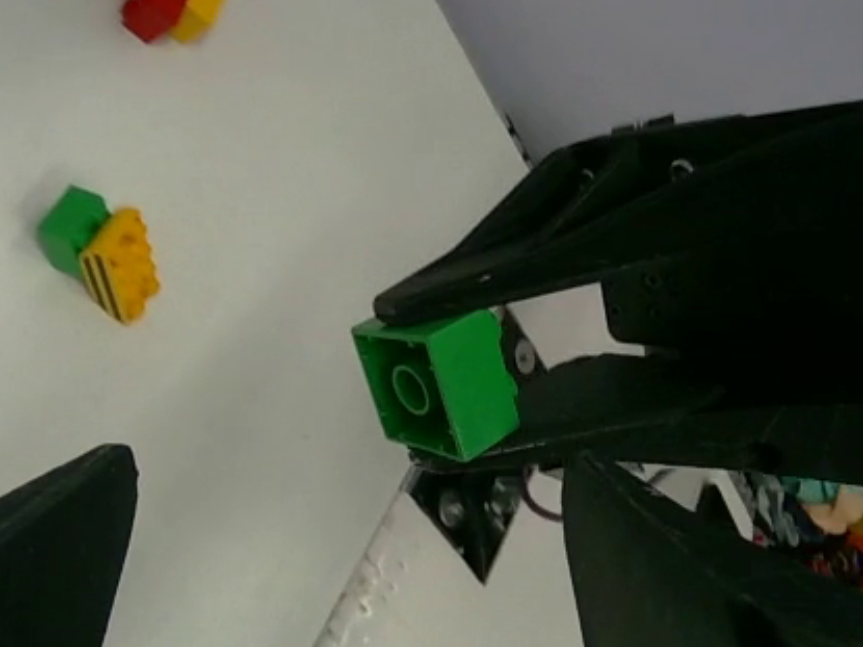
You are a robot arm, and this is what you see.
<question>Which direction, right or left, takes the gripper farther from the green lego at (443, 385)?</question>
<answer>left</answer>
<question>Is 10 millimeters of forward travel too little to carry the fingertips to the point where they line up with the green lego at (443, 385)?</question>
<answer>Yes.</answer>
